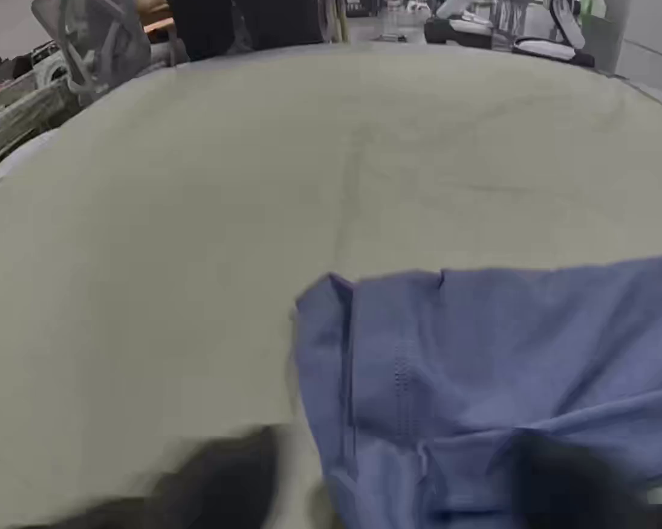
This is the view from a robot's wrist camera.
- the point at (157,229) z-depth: 26.4 cm
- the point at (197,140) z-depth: 39.6 cm
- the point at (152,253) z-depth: 24.3 cm
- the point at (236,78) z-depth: 63.5 cm
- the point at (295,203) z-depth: 26.4 cm
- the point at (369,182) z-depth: 27.5 cm
